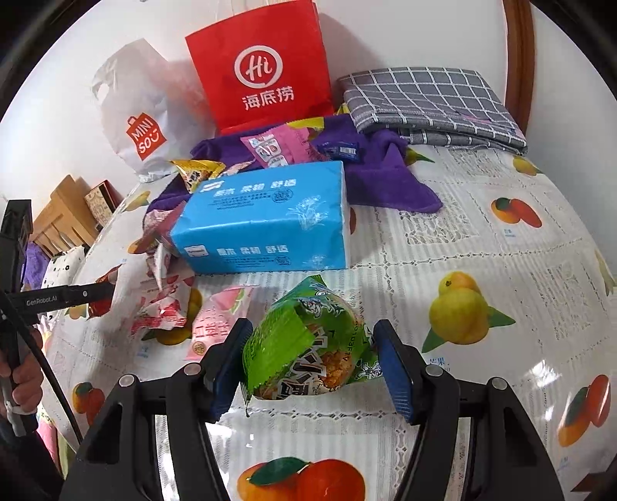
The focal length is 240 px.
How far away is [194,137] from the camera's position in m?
0.393

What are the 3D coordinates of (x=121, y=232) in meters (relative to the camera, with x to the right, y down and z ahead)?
(-0.351, -0.055, 0.326)

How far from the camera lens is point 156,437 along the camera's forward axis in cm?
12.3

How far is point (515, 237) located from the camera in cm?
18.4

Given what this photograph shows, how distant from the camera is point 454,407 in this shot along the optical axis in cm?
5.3

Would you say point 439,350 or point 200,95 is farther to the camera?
point 200,95

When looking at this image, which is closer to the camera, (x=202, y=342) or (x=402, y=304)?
(x=202, y=342)

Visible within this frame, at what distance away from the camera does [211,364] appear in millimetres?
77

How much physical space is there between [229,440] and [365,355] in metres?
0.118

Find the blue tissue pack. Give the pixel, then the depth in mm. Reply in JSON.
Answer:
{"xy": [266, 220], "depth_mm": 170}

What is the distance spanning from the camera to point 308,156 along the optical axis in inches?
9.82

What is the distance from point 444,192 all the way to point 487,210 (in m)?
0.058

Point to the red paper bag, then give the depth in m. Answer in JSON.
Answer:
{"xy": [262, 69], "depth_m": 0.299}

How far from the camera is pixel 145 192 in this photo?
40.1 cm

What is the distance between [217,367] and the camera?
0.076 meters

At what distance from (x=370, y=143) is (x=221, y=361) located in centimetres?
32.7

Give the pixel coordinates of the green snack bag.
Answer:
(309,343)

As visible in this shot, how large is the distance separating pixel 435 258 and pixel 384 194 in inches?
3.43

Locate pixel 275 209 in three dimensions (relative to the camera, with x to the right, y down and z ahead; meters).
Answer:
(-0.028, -0.040, 0.173)

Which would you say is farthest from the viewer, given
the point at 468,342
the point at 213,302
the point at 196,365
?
the point at 213,302
